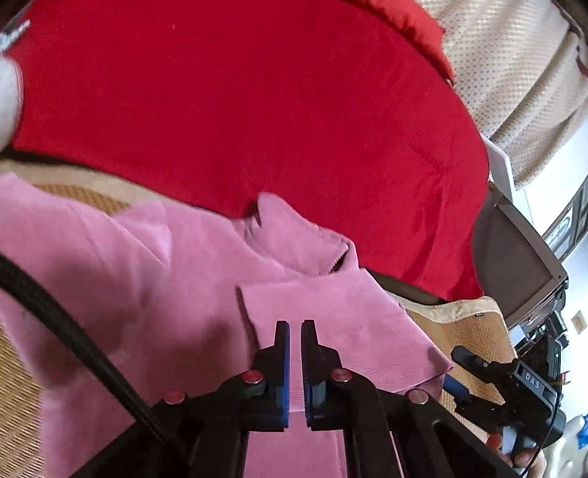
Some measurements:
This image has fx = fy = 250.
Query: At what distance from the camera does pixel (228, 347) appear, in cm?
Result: 16.3
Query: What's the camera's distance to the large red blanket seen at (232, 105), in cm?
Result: 27.5
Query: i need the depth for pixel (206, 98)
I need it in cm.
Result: 26.0
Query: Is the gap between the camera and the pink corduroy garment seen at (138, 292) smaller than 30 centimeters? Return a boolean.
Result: True
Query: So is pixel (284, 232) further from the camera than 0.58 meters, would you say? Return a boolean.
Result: False
